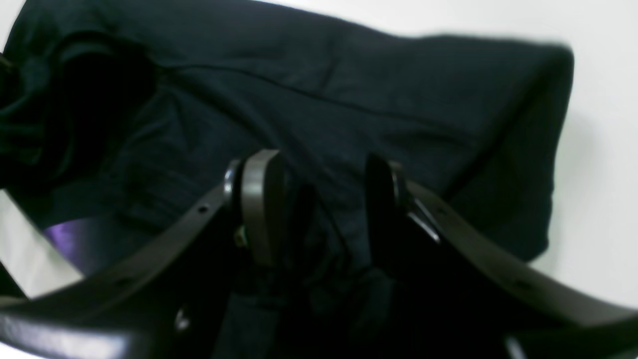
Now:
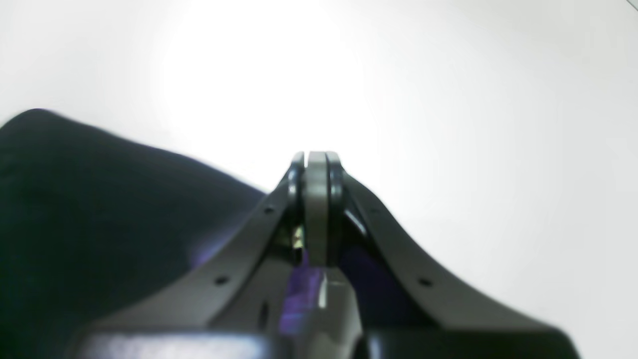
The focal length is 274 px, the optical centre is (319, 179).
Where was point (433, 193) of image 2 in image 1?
out of view
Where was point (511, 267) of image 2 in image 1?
out of view
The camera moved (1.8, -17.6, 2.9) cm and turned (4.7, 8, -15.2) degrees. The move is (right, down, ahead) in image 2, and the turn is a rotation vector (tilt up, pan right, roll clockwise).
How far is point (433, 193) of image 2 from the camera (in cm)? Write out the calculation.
Match in image 1: out of view, so can't triangulate
Depth ≈ 21.1 cm
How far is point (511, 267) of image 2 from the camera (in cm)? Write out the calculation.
Match in image 1: out of view, so can't triangulate
Depth ≈ 19.3 cm
